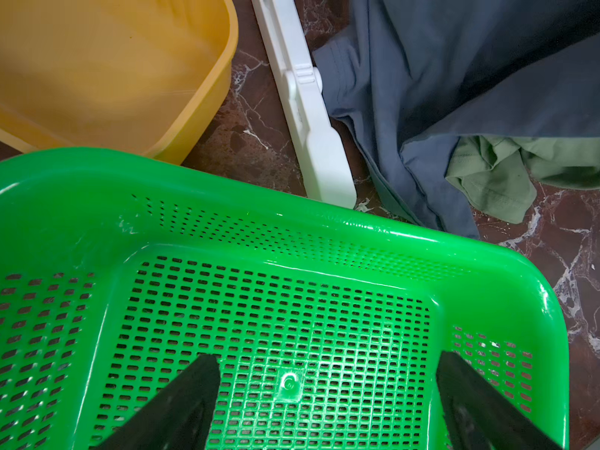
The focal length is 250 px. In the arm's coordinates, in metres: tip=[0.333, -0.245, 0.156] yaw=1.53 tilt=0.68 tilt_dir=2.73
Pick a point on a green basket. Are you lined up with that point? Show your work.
Green basket: pixel (140, 263)
Going straight down, the gripper lands at: (284, 309)
Offset right in the picture ≈ -0.116 m
Offset up in the picture ≈ 0.039 m
Picture right, in the arm's axes = (cos(yaw), sin(yaw)) = (cos(1.53), sin(1.53)) = (0.041, 0.999)
Picture up, in the arm's axes = (-sin(yaw), cos(yaw)) = (-0.999, 0.041)
Move = offset right × picture right + offset up × picture up = -0.116 × (0.041, 0.999) + 0.039 × (-0.999, 0.041) = (-0.044, -0.114) m
New position = tip + move = (0.333, -0.245) + (-0.044, -0.114) = (0.289, -0.359) m
Length of the move = √((-0.044)² + (-0.114)²) = 0.122 m
Lined up (within 0.02 m)? 0.122 ≥ 0.02, so no
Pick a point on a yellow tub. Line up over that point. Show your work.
Yellow tub: pixel (110, 74)
Going straight down, the gripper lands at: (284, 309)
Offset right in the picture ≈ -0.150 m
Offset up in the picture ≈ 0.186 m
Picture right, in the arm's axes = (cos(yaw), sin(yaw)) = (cos(1.53), sin(1.53)) = (0.041, 0.999)
Picture up, in the arm's axes = (-sin(yaw), cos(yaw)) = (-0.999, 0.041)
Move = offset right × picture right + offset up × picture up = -0.150 × (0.041, 0.999) + 0.186 × (-0.999, 0.041) = (-0.192, -0.142) m
New position = tip + move = (0.333, -0.245) + (-0.192, -0.142) = (0.141, -0.387) m
Length of the move = √((-0.192)² + (-0.142)²) = 0.239 m
Lined up to begin with (within 0.02 m)? 0.239 ≥ 0.02, so no
